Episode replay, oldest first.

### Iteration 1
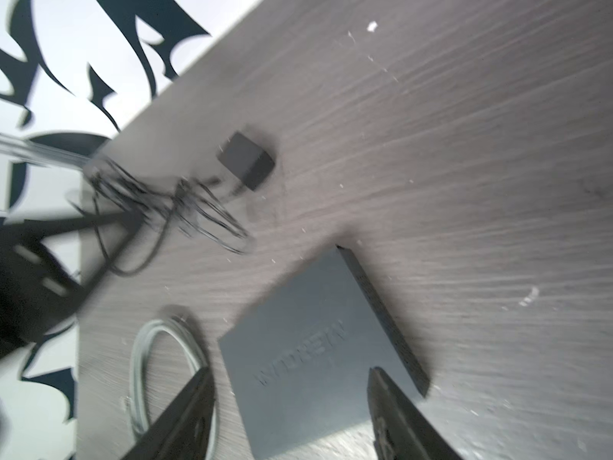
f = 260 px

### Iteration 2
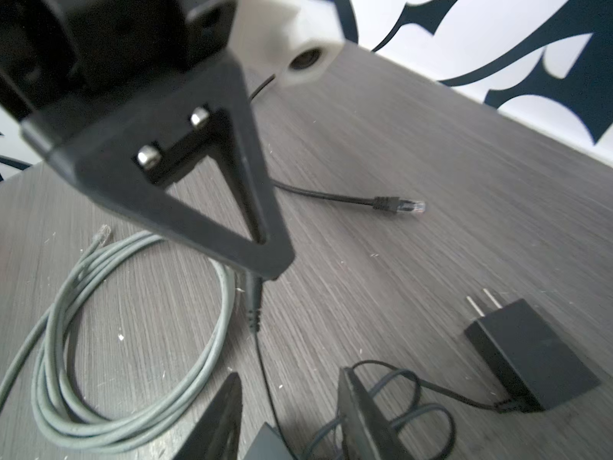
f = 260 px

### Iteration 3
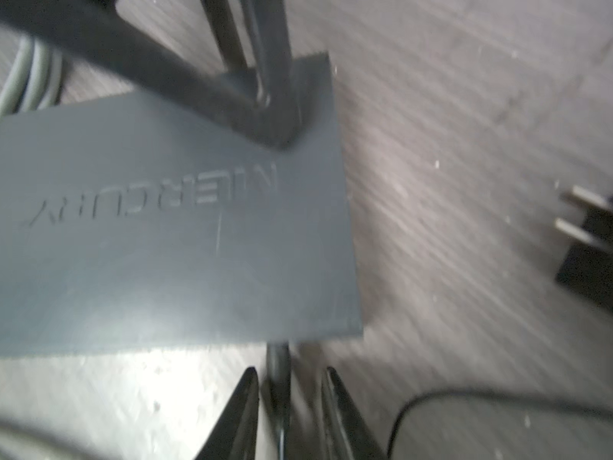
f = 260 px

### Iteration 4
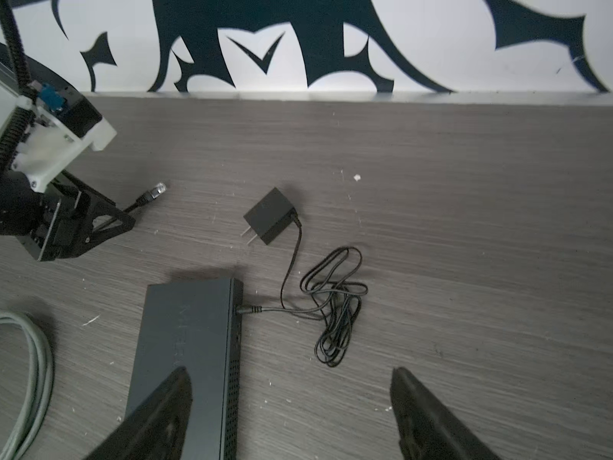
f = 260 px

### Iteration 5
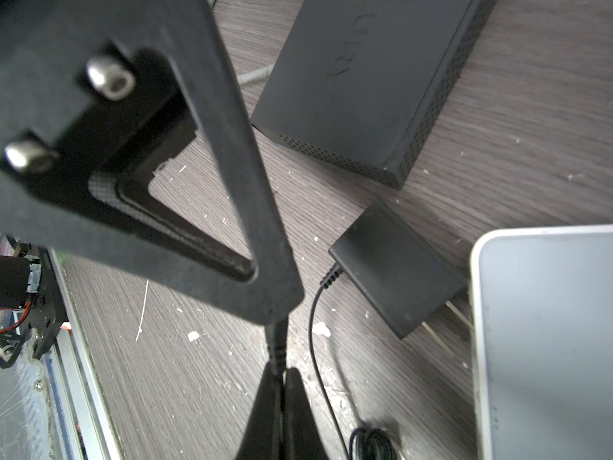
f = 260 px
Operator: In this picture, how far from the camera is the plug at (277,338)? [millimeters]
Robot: I'd estimate 83 millimetres.
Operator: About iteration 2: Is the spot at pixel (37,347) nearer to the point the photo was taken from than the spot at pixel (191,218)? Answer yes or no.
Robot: No.
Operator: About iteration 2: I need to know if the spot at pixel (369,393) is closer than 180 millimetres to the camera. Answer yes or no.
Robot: Yes.
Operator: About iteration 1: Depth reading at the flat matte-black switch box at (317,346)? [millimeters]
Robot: About 192 millimetres.
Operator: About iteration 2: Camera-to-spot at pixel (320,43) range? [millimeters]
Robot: It's roughly 126 millimetres from the lens.
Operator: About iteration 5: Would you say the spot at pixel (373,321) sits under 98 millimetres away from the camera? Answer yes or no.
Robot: No.
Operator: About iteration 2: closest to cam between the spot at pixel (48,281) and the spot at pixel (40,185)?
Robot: The spot at pixel (48,281) is nearer the lens.
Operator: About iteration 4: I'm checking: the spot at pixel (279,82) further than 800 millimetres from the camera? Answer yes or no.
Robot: No.
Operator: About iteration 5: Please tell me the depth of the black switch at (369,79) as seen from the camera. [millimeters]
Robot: Maybe 135 millimetres.
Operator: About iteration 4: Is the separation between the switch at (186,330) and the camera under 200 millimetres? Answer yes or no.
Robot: No.
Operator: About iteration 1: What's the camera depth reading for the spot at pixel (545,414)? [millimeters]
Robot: It's 144 millimetres away.
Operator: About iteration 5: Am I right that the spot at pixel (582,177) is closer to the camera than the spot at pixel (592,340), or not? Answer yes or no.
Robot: No.
